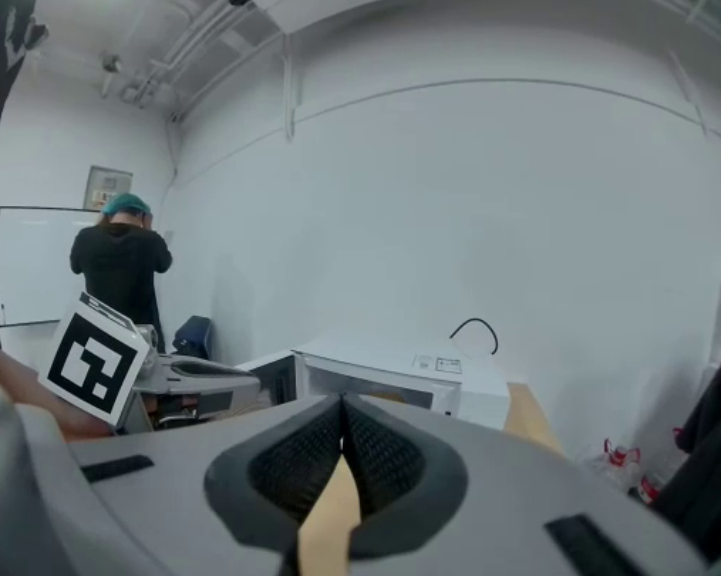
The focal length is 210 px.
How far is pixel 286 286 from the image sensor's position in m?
1.11

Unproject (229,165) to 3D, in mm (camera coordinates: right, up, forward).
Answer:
(-937, 889, 1265)

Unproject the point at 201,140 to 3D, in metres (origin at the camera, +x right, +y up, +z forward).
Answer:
(-1.443, 1.364, 1.430)

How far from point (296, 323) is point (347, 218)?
1.963ft

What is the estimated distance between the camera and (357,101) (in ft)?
2.97

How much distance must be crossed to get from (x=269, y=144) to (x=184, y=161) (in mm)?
1295

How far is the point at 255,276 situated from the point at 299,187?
58.0cm

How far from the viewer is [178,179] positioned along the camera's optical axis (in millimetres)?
1579

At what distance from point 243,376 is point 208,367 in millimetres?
44

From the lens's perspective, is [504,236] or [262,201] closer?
[504,236]

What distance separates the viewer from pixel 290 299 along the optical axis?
110.0 centimetres

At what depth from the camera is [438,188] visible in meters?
0.81

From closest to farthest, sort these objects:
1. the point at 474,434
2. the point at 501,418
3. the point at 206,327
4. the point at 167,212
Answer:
the point at 474,434
the point at 501,418
the point at 206,327
the point at 167,212

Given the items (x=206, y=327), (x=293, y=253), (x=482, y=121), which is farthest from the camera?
(x=206, y=327)

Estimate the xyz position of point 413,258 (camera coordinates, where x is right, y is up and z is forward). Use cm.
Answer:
(21.7, 12.2, 86.7)

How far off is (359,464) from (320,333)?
3.218 ft

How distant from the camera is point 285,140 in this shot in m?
1.07

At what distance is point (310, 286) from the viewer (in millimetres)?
1051

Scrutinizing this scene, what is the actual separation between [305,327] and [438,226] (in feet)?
2.61

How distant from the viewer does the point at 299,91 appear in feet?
3.40

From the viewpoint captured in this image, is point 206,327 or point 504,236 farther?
point 206,327

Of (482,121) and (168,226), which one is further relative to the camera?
(168,226)

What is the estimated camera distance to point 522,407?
56.6cm
